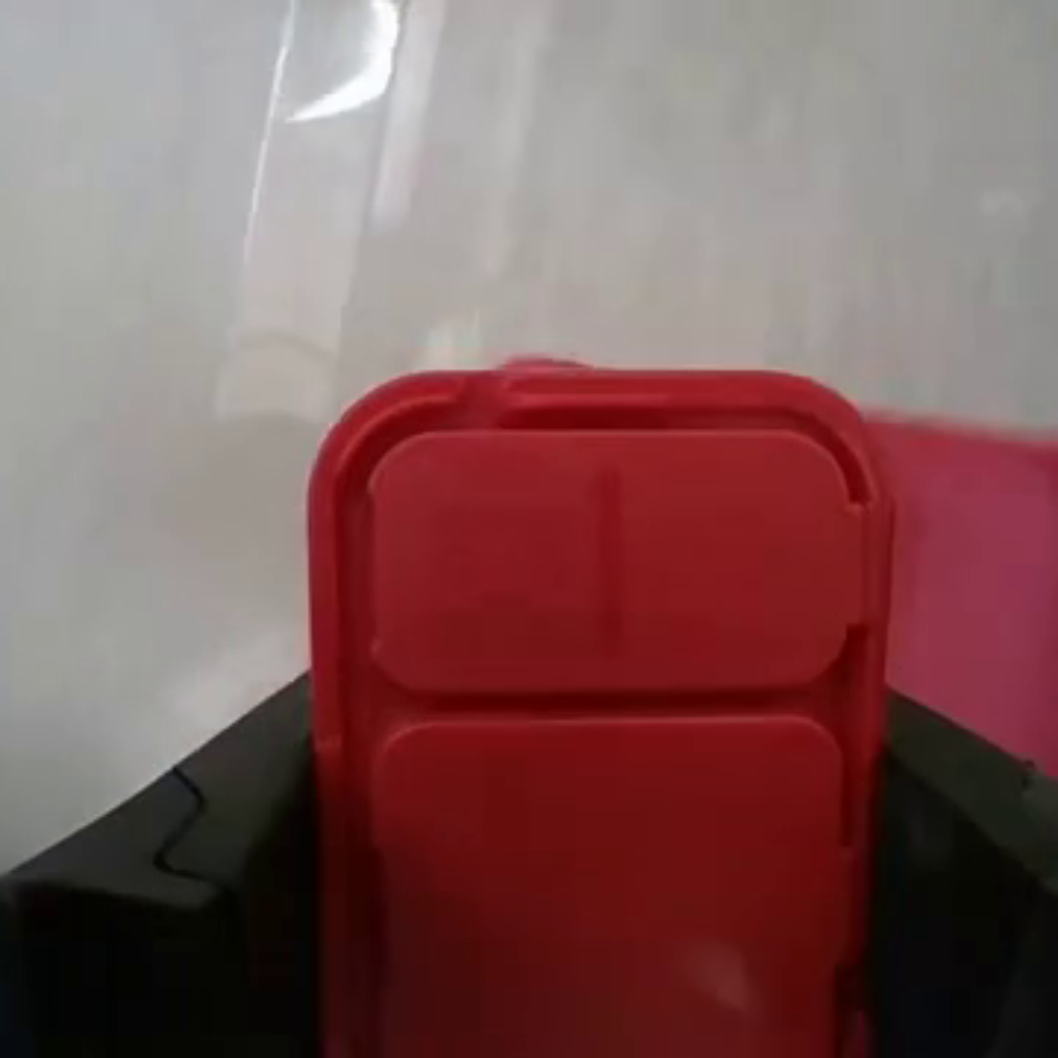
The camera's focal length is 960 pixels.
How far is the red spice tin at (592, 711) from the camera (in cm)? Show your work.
Real size ≈ 4.7 cm
Edges: (312, 711), (883, 711)
Size in the image = 883 - 312 = 571 px
Depth = focal length · real size / size in the image = 960 · 4.7 / 571 = 7.9 cm
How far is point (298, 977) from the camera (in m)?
0.077
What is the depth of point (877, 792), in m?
0.079
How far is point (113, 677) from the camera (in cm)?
26.5
